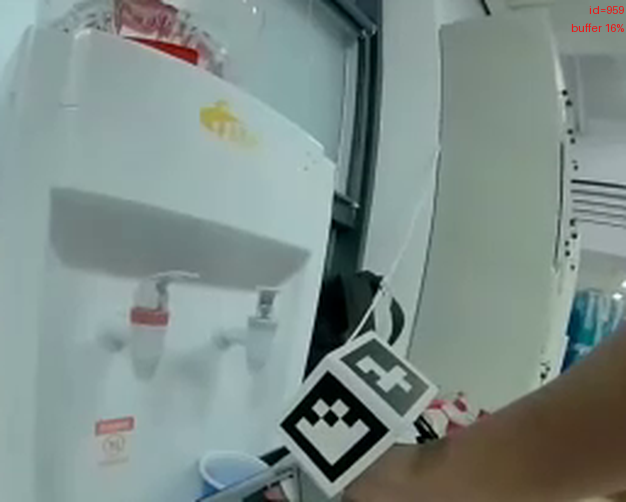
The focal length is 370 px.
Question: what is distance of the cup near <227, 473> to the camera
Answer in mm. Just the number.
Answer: 301

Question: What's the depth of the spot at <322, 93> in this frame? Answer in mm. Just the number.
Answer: 1441

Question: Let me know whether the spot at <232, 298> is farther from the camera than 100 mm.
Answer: Yes

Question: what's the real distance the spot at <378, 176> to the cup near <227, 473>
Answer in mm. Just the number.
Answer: 1376

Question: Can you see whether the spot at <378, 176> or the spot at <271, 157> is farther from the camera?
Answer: spot at <378, 176>

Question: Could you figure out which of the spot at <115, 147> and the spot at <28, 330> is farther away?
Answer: spot at <115, 147>

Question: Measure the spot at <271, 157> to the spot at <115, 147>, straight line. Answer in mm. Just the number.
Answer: 130

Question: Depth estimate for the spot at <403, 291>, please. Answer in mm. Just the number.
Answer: 1380

